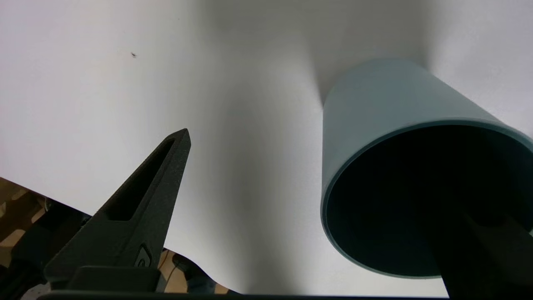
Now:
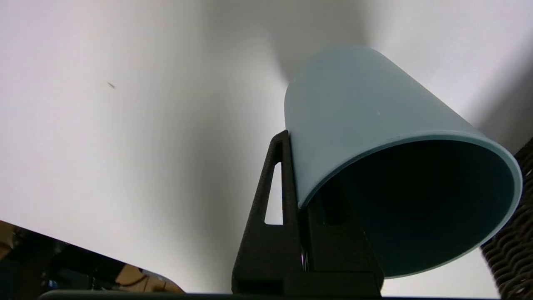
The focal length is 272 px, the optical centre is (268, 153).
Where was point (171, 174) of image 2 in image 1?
[202, 157]
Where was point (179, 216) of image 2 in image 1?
[208, 201]
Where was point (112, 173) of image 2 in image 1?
[140, 150]
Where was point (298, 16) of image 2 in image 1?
out of view
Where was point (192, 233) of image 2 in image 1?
[220, 219]
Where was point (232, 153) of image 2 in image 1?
[270, 138]
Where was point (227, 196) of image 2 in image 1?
[260, 185]
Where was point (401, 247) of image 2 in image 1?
on the gripper
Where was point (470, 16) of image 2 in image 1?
out of view
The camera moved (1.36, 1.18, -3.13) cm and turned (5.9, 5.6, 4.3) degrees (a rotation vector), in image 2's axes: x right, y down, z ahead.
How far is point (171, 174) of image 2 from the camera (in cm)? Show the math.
Match in image 1: (202, 157)
Lens distortion: small
With the camera's turn undone = (202, 157) rotated by (-5.9, -5.6, -4.3) degrees = (174, 192)
Shift in y = 192 - 174 = 18 px
Pixels from centre = 192 - 153 = 39 px
Depth = (focal length · move down - pixels from centre · move ahead) / shift = (272 · 1.18 - 39 · (-3.13)) / 18 = (320.96 - (-122.07)) / 18 = 443.03 / 18 = 24.6 cm
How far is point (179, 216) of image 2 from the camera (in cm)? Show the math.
Match in image 1: (208, 201)
Lens distortion: small
With the camera's turn undone = (208, 201) rotated by (-5.9, -5.6, -4.3) degrees = (183, 238)
Shift in y = 238 - 216 = 22 px
Pixels from centre = 238 - 153 = 85 px
Depth = (focal length · move down - pixels from centre · move ahead) / shift = (272 · 1.18 - 85 · (-3.13)) / 22 = (320.96 - (-266.05)) / 22 = 587.01 / 22 = 26.7 cm
